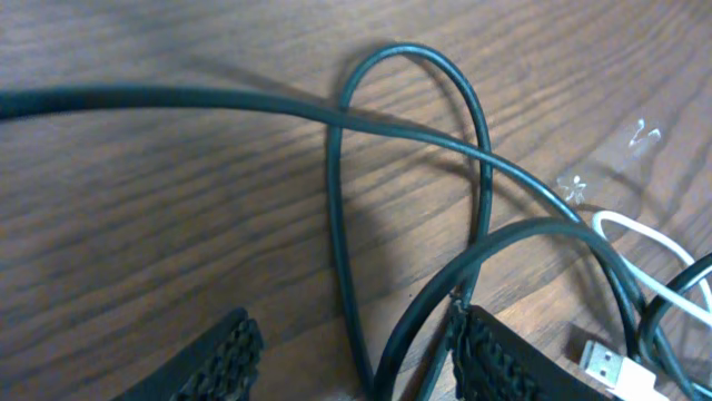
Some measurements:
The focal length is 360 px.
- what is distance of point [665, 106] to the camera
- 200 mm
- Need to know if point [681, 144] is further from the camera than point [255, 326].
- yes
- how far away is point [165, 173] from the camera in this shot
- 109 mm
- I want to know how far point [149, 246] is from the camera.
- 103 mm
